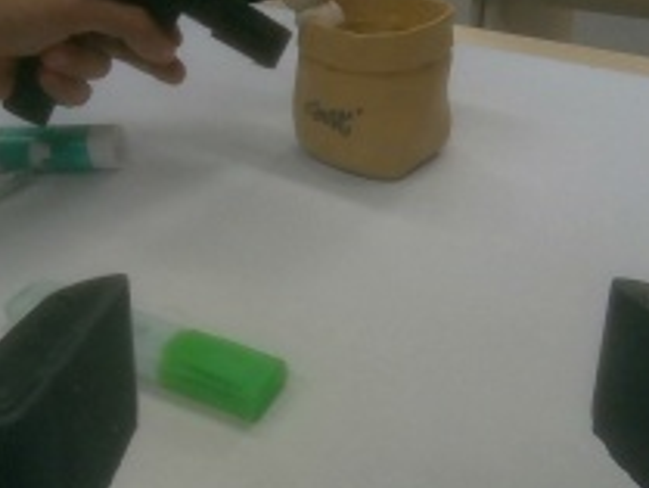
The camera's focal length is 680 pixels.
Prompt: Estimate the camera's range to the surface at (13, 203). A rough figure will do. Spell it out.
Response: Thirty-six centimetres

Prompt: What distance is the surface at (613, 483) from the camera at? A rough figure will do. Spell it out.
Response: Twenty centimetres

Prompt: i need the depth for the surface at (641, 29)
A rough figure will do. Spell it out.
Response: One hundred fifty-eight centimetres

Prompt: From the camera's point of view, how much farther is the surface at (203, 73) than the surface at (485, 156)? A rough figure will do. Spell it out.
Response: Thirteen centimetres

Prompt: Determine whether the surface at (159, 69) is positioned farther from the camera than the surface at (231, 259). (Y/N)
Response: Y

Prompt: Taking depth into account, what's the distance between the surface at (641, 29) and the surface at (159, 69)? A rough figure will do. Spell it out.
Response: One hundred fifty-one centimetres

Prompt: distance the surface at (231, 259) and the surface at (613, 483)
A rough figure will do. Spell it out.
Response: Eighteen centimetres

